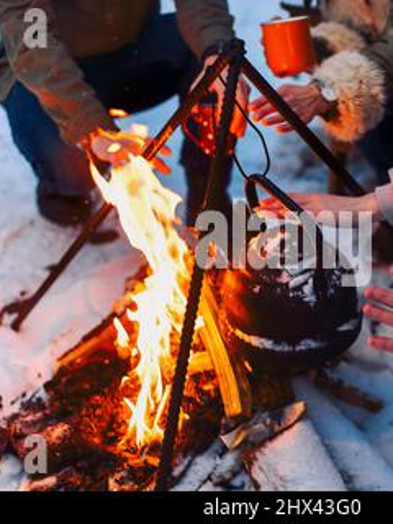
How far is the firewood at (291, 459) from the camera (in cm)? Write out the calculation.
Edges: (248, 469), (337, 469)
Real size ≈ 29.5 cm
Size in the image = 337 - 248 = 89 px
Focal length ≈ 630 px
Depth = focal length · real size / size in the image = 630 · 29.5 / 89 = 208.8 cm
